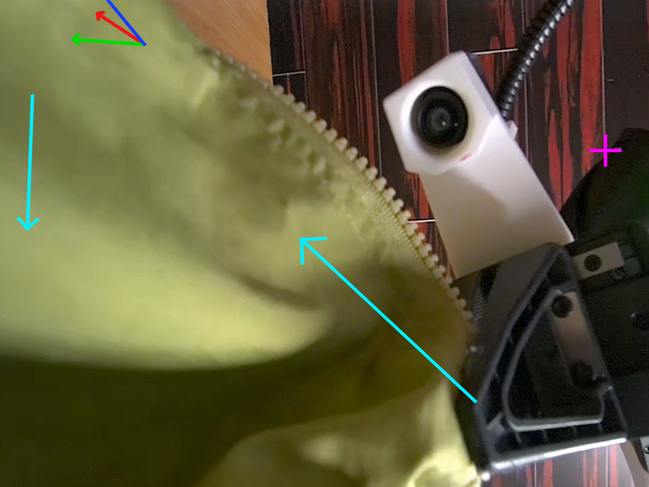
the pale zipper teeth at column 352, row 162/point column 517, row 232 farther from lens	Point column 517, row 232
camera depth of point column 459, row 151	14.9 cm
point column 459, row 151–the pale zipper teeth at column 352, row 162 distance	8.3 cm
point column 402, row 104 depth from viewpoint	15.1 cm
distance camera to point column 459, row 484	8.1 cm
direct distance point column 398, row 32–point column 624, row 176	51.8 cm
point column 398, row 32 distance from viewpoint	63.4 cm
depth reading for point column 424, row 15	62.4 cm
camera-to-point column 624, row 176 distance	18.7 cm
